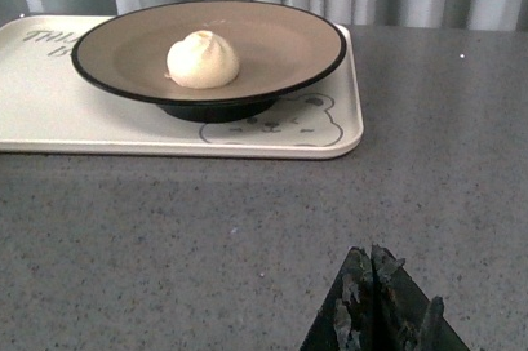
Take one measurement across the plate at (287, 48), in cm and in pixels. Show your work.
Actual size ~ 21.0 cm
Edges: (75, 66), (342, 56)
Size in the image = sqrt((342 - 75)**2 + (66 - 56)**2) = 267 px
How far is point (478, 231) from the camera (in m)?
0.323
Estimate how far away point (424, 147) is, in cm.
40.6
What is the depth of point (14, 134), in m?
0.406
